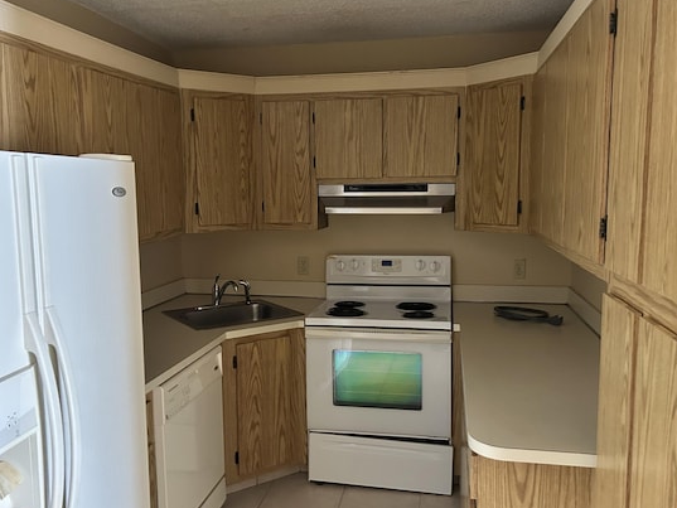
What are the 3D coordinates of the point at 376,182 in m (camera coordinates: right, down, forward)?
(0.21, -0.40, 3.18)

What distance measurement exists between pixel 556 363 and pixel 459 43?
1.94m

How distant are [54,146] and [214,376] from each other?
123 cm

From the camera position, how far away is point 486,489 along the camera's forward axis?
65.0 inches

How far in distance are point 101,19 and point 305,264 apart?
1742 millimetres

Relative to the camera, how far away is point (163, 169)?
2893mm

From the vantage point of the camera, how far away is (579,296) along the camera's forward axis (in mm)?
3031

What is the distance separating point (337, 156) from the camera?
3.19 m

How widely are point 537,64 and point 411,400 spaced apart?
175 centimetres

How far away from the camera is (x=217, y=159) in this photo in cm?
316

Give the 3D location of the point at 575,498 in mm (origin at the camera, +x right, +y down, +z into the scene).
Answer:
(669, 691, 1600)

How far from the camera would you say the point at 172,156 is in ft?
9.80

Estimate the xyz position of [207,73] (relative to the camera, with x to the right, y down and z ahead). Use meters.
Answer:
(-0.71, -0.98, 3.10)

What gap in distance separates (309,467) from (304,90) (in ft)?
6.80

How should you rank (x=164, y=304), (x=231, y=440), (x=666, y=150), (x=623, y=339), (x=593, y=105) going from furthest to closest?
1. (x=164, y=304)
2. (x=231, y=440)
3. (x=593, y=105)
4. (x=623, y=339)
5. (x=666, y=150)

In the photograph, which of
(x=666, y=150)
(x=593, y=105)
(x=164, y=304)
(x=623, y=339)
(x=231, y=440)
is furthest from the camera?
(x=164, y=304)

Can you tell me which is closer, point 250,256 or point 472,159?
point 472,159

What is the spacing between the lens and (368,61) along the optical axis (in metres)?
3.36

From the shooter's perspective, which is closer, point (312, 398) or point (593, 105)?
point (593, 105)

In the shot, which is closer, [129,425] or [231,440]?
[129,425]

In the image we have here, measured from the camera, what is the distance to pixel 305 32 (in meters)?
3.16

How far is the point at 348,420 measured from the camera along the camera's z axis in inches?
118

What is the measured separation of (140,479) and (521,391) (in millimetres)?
1304
